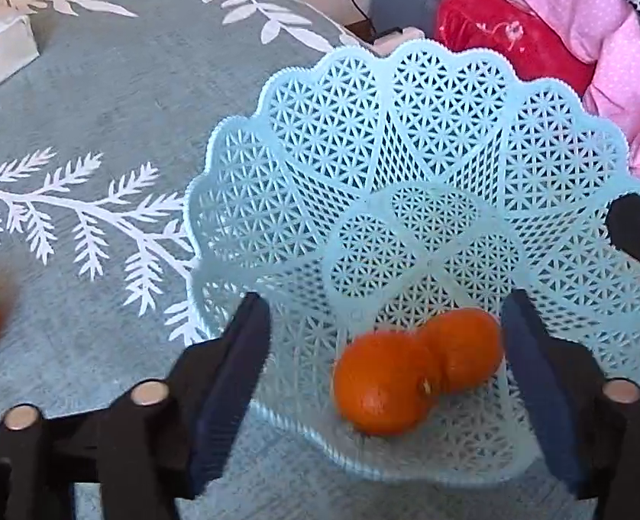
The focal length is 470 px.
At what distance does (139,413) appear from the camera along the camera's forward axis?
7.5cm

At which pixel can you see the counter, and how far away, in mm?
[100, 101], 289 mm

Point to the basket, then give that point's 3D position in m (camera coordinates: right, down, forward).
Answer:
[421,163], at (0.056, -0.053, 0.253)

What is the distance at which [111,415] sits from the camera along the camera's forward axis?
74 millimetres

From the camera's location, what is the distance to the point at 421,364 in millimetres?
162

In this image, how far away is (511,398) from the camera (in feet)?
0.585

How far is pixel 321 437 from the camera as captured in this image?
0.147 metres

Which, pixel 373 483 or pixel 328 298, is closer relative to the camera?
pixel 373 483

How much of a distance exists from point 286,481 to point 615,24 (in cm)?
117.4

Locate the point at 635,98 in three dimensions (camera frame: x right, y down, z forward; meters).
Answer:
(0.760, -0.367, 0.899)

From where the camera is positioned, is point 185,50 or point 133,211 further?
point 185,50

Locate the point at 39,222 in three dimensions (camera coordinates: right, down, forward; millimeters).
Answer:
(-161, -14, 235)

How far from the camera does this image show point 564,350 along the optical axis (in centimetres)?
8.5

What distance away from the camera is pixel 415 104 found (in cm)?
24.6

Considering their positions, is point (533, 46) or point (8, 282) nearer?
point (8, 282)

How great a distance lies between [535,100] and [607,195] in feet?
0.216

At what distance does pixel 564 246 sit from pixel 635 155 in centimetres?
98.6

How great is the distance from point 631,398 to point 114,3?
461 mm

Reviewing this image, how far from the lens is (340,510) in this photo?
169 millimetres
